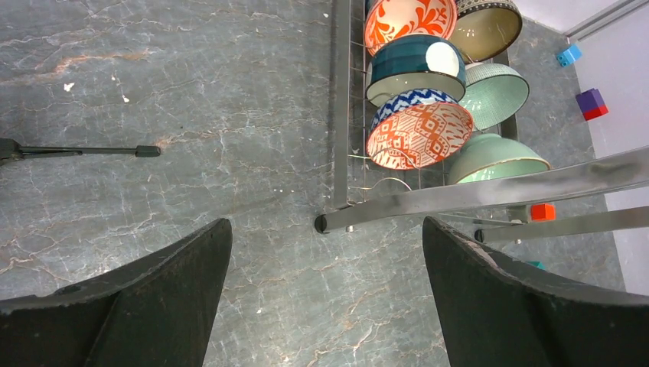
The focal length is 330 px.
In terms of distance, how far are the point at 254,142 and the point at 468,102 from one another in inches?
11.88

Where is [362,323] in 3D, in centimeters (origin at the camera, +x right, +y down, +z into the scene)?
(3.9, 16.4, 39.1)

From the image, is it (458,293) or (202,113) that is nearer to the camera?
(458,293)

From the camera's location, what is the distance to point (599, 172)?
7.41 inches

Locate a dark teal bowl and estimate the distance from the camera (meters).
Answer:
[413, 65], 0.333 meters

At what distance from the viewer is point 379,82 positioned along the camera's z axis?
36.0 centimetres

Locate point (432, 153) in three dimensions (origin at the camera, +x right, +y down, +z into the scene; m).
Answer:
(0.129, -0.039, 0.413)

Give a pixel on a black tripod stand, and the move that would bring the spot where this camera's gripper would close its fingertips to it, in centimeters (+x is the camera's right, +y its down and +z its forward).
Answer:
[76,151], offset (-22.1, -4.8, 13.8)

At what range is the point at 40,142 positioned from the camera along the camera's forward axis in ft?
0.970

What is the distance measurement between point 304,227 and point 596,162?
0.906 feet

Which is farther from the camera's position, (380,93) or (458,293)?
(380,93)

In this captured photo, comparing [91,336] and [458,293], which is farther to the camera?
[458,293]

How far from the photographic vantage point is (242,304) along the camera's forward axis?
33.9cm

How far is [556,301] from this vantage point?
6.1 centimetres

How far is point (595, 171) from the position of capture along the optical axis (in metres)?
0.190

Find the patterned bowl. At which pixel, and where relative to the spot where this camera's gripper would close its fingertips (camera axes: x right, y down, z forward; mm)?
[419,134], offset (113, -81, 261)

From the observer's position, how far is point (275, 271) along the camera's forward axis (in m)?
0.361

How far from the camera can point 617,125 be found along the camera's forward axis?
2.306 feet

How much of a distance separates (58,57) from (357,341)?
0.429 meters

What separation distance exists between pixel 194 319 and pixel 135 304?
36mm
